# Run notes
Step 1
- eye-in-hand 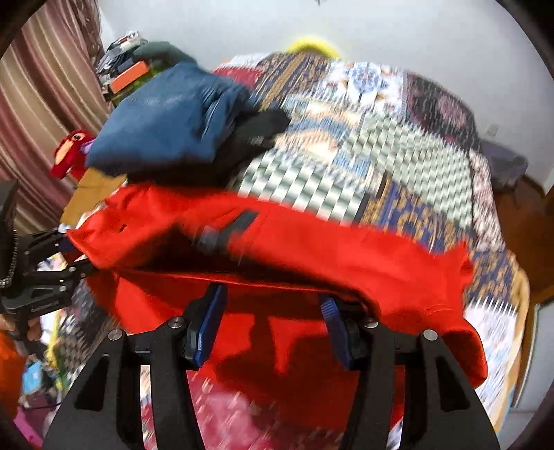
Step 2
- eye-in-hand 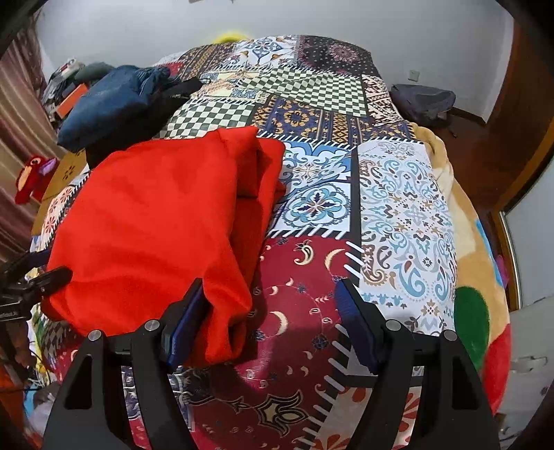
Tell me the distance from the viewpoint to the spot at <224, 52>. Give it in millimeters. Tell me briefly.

478 millimeters from the camera.

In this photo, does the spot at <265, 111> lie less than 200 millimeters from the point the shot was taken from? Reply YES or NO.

NO

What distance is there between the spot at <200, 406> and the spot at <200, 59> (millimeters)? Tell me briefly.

roughly 763 millimeters

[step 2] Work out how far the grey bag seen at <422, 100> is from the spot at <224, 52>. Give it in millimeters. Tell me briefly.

Best guess: 1139 millimeters.

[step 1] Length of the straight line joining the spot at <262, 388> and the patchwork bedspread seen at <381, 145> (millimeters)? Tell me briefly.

Roughly 372 millimeters in a straight line.

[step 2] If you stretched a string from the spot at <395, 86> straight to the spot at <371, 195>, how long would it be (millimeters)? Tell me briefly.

approx 1433 millimeters

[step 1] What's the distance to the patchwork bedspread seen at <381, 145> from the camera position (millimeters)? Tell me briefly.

The patchwork bedspread seen at <381, 145> sits about 305 millimeters away.

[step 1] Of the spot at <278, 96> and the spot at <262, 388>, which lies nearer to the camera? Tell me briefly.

The spot at <262, 388>, it seems.

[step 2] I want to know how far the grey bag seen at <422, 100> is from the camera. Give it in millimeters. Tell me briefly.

850 millimeters.

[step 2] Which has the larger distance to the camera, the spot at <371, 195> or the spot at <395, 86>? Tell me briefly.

Farther: the spot at <395, 86>

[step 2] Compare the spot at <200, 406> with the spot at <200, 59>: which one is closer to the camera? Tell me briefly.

The spot at <200, 406>.

